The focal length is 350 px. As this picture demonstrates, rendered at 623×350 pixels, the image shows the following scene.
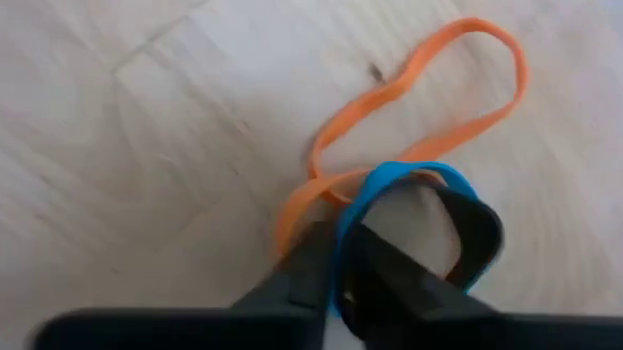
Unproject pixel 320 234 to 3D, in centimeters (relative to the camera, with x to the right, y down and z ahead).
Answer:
(0.2, 1.6, 9.4)

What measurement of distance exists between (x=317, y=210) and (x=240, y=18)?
5.8 cm

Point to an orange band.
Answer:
[425, 88]

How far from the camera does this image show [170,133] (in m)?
0.093

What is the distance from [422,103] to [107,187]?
0.308 ft

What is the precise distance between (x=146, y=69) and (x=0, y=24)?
0.033 metres

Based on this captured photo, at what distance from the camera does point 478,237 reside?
0.373 feet

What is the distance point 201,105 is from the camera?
0.094 metres

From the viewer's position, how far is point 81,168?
0.292 feet

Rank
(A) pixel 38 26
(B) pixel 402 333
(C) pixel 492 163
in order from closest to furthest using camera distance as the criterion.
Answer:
(B) pixel 402 333
(A) pixel 38 26
(C) pixel 492 163

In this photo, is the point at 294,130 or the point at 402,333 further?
the point at 294,130

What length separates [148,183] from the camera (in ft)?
0.306

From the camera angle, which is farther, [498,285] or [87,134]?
[498,285]

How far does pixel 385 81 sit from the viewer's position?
0.345ft

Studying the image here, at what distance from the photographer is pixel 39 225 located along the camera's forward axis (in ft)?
0.290

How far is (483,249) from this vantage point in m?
0.113

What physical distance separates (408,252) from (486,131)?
0.048 metres

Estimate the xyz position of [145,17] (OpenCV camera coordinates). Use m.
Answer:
(-0.043, -0.040, 0.088)
